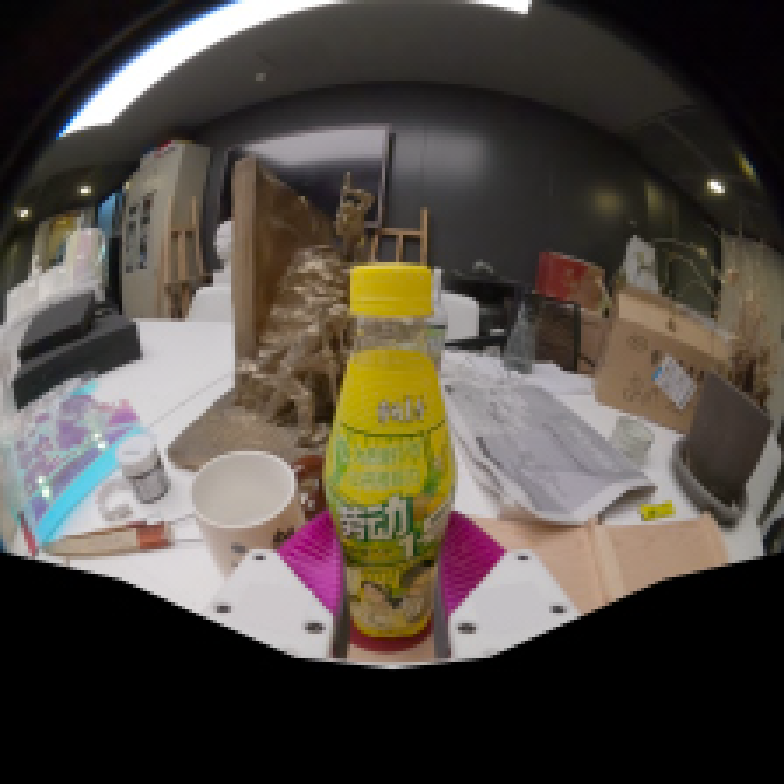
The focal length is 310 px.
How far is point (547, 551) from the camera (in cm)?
25.4
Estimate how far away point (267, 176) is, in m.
0.33
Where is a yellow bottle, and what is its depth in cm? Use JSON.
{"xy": [390, 460], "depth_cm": 10.3}
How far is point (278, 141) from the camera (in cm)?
176.1
